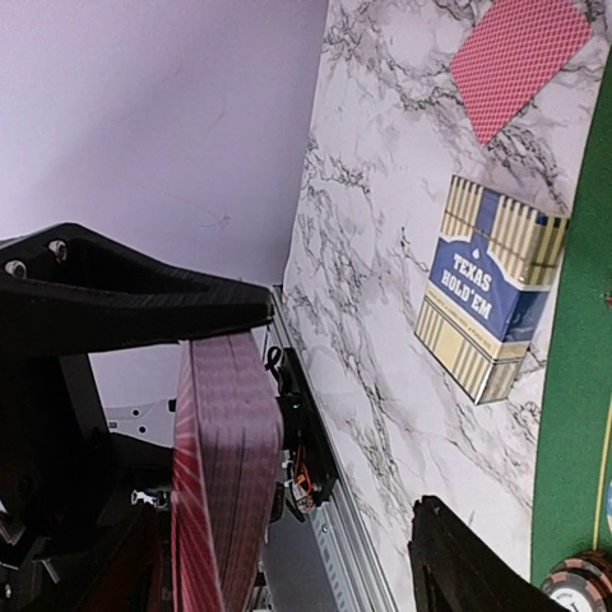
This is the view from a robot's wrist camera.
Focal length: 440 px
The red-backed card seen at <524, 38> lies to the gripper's right.
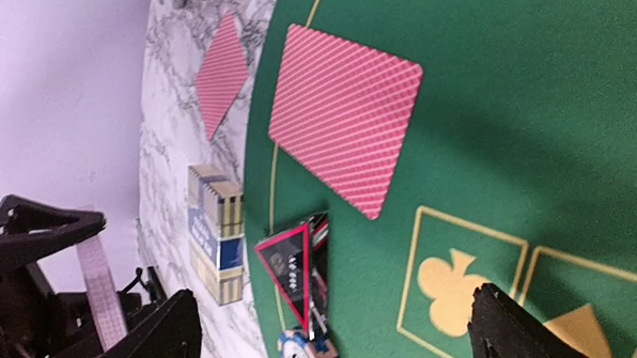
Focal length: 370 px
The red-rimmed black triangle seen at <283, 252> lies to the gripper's left.
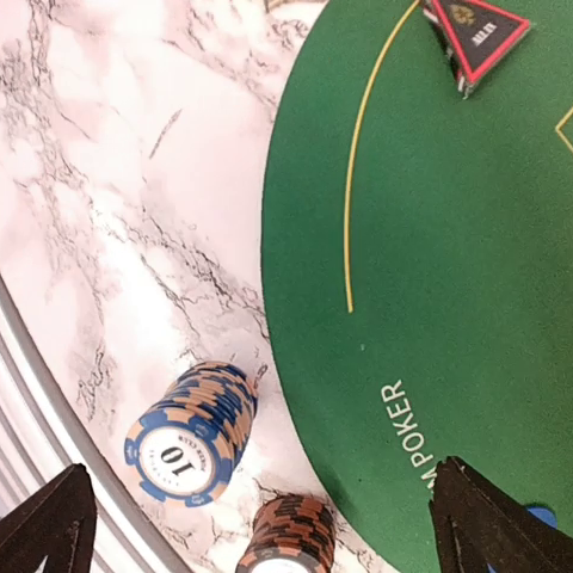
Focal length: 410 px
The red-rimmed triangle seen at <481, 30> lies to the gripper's right.
